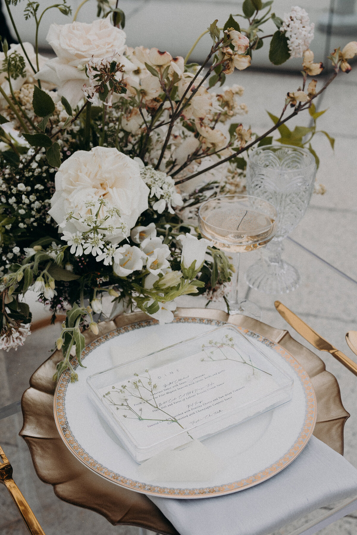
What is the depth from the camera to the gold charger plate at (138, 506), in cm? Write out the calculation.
Edge pixels: (22, 416), (349, 416)
True span parallel to the image plane ≈ 32.6 cm
Apparent span = 349 - 22 = 327 px
Focal length ≈ 480 px
Distance = focal length · true span / apparent span = 480 · 32.6 / 327 = 47.9 cm
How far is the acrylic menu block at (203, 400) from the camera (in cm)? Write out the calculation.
Edge pixels: (108, 422), (271, 360)
True span parallel to the image plane ≈ 18.2 cm
Apparent span = √((271 - 108)² + (422 - 360)²) = 174 px
Distance = focal length · true span / apparent span = 480 · 18.2 / 174 = 50.2 cm
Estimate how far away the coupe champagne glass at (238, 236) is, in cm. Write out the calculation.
Edge pixels: (250, 196), (230, 313)
True span parallel to the image plane ≈ 17.3 cm
Apparent span = √((250 - 230)² + (313 - 196)²) = 119 px
Distance = focal length · true span / apparent span = 480 · 17.3 / 119 = 69.8 cm
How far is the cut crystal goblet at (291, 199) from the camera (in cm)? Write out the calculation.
Edge pixels: (281, 143), (280, 293)
True span parallel to the image plane ≈ 26.7 cm
Apparent span = √((281 - 280)² + (293 - 143)²) = 150 px
Distance = focal length · true span / apparent span = 480 · 26.7 / 150 = 85.4 cm
